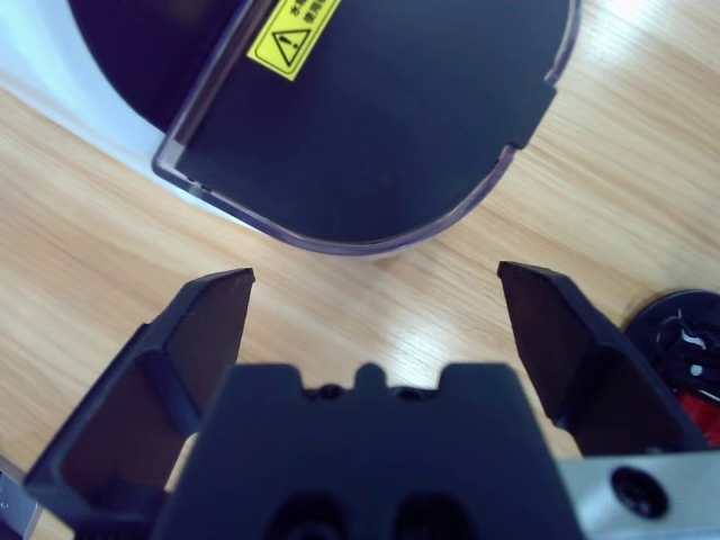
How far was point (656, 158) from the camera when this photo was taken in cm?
23.5

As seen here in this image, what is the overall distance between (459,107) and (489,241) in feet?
0.591

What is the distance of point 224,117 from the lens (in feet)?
0.247

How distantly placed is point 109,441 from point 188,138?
6.5 centimetres

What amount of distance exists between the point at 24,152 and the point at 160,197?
12.0 cm

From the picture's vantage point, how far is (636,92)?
234mm

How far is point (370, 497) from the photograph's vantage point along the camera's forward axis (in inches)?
1.64

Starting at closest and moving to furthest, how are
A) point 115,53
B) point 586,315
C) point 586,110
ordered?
point 115,53 < point 586,315 < point 586,110

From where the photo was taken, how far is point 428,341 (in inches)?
9.60

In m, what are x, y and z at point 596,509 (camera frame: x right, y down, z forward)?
(0.031, 0.030, 0.045)

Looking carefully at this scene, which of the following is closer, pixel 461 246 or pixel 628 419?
pixel 628 419

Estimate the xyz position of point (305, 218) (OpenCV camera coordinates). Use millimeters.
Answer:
(-14, -15, 75)

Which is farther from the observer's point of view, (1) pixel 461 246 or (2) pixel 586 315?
(1) pixel 461 246

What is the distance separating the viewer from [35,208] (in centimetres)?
25.0

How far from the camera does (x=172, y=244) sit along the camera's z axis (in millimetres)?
248

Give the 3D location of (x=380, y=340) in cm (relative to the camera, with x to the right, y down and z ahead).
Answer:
(0.8, 4.0, 24.5)

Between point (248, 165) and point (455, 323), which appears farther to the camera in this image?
point (455, 323)

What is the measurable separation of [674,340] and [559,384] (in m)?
0.210

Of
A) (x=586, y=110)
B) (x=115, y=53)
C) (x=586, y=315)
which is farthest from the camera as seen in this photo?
(x=586, y=110)

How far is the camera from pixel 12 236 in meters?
0.251

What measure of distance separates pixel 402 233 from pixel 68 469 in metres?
0.074

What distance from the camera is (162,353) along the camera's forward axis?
7.4cm

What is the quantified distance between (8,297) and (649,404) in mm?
387
